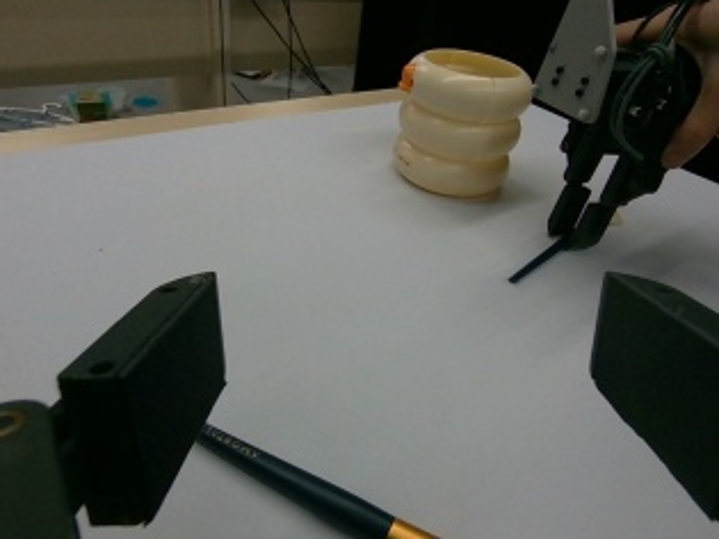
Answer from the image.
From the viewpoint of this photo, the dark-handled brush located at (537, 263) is 35 cm away.
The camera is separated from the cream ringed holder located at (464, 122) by 37 cm.
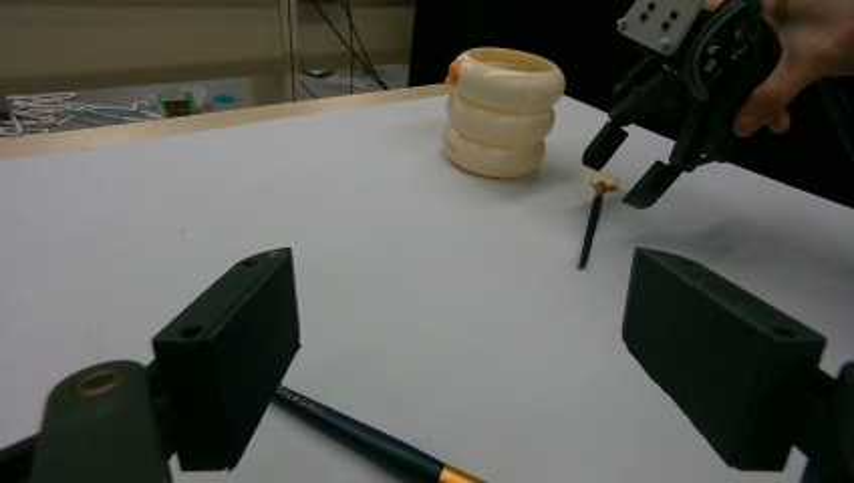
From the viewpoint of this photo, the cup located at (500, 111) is 37 cm away.
